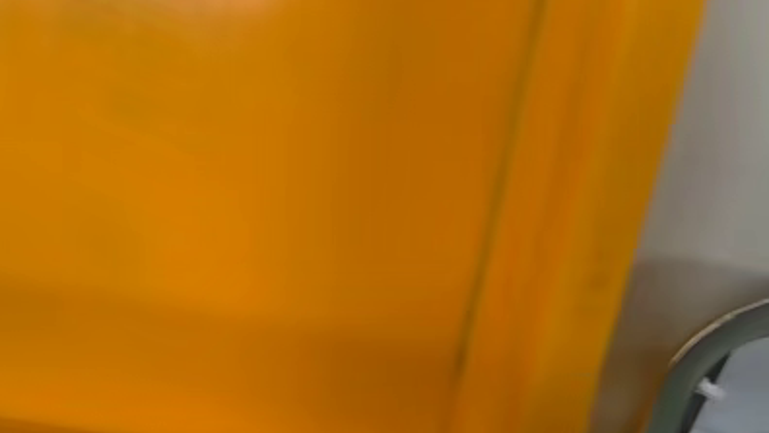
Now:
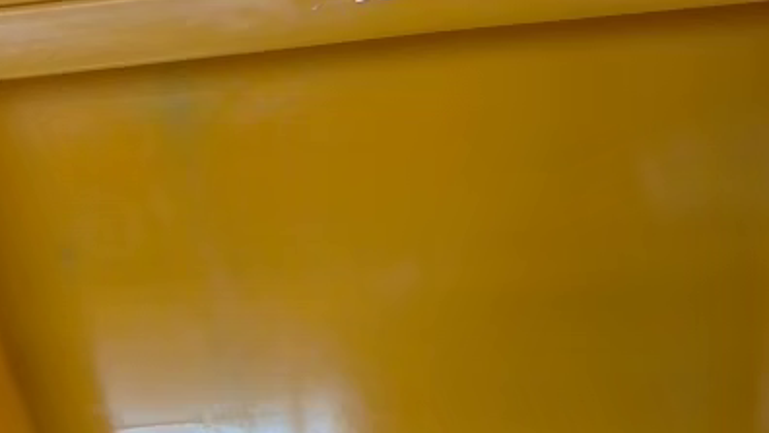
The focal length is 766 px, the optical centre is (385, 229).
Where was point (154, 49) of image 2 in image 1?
out of view
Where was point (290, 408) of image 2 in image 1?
out of view
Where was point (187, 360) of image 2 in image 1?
out of view
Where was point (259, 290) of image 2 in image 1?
out of view
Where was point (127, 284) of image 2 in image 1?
out of view
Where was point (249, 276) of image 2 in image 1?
out of view
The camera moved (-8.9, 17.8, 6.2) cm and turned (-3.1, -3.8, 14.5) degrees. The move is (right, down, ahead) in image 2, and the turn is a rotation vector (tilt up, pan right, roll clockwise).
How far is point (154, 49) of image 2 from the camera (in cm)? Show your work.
In image 1: out of view, so can't triangulate
Depth by eye ≈ 16.4 cm
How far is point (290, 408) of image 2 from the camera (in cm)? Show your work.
In image 1: out of view, so can't triangulate
Depth by eye ≈ 27.7 cm
